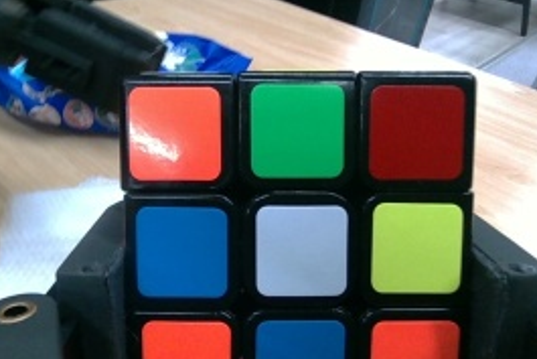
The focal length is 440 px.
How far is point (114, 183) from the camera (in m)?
0.274
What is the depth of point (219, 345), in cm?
7.7
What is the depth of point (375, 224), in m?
0.074
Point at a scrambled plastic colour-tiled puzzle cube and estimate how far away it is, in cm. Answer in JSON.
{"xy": [296, 171], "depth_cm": 7.5}
